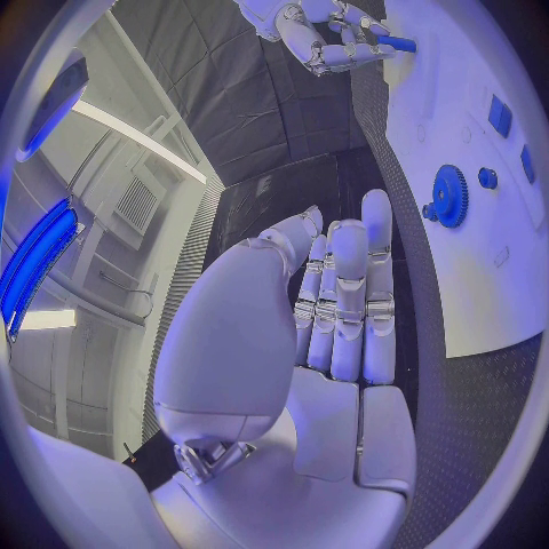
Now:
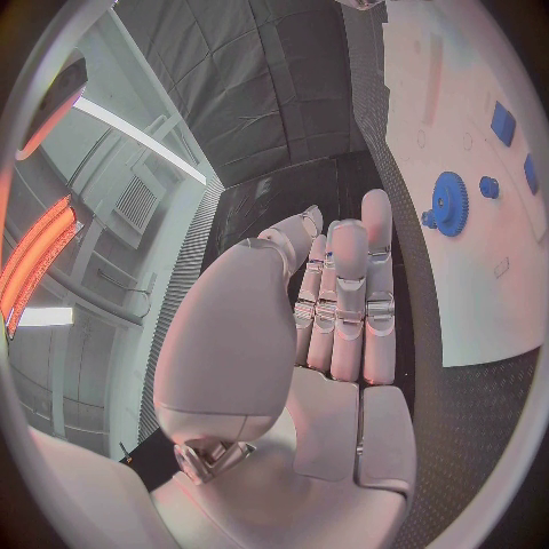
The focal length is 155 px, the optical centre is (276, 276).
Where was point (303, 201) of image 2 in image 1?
[304, 199]
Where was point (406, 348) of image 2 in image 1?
[408, 343]
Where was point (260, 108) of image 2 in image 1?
[259, 106]
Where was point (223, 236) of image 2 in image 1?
[224, 235]
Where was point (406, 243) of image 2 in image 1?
[407, 236]
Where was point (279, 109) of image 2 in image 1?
[279, 106]
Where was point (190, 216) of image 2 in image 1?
[191, 216]
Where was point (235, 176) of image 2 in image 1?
[235, 175]
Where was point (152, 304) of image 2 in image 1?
[154, 305]
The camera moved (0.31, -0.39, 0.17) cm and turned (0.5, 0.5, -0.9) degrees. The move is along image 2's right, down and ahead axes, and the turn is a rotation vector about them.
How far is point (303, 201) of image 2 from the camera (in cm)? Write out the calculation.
Same point in image 1: (304, 199)
Lens distortion: too large to triangulate
Estimated depth ≈ 92.3 cm
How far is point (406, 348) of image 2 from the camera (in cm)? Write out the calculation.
Same point in image 1: (408, 343)
Lens distortion: too large to triangulate
Estimated depth ≈ 52.2 cm
